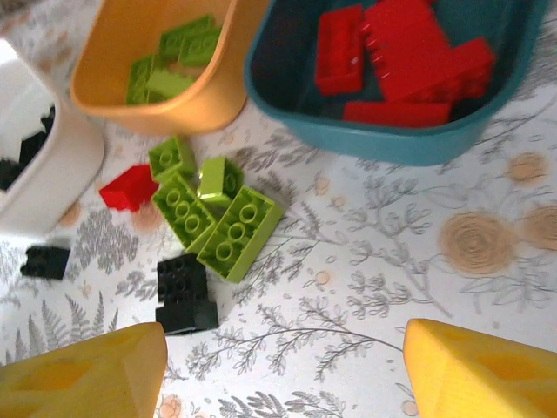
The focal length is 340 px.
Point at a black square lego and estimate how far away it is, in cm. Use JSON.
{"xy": [47, 261], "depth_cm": 31.2}
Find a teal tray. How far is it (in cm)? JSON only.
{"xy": [279, 71], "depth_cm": 25.5}
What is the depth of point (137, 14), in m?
0.356
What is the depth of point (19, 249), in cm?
36.2
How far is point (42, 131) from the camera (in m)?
0.370
